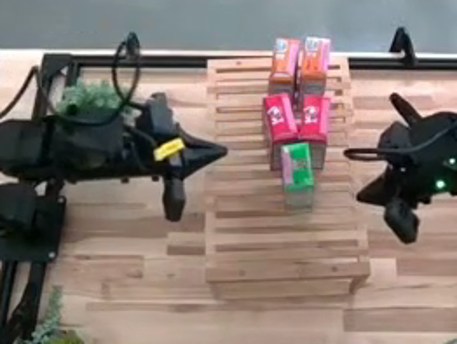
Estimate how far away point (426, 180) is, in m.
0.711
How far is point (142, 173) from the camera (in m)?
0.730
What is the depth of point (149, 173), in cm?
73.4
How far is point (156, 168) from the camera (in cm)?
73.1
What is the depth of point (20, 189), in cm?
91.4
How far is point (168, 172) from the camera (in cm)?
73.7
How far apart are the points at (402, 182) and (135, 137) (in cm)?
35.4
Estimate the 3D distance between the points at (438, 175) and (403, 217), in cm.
7.4
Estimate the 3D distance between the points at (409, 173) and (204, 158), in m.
0.272
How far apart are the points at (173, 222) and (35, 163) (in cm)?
18.5
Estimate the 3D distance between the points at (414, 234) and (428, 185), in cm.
6.8
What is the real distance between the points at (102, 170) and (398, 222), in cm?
37.7
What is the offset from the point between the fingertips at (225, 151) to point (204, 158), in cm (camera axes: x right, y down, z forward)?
-2.7, 1.0, -2.6
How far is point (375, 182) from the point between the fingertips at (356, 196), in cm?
4.0
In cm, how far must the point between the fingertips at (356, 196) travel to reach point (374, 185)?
4.0
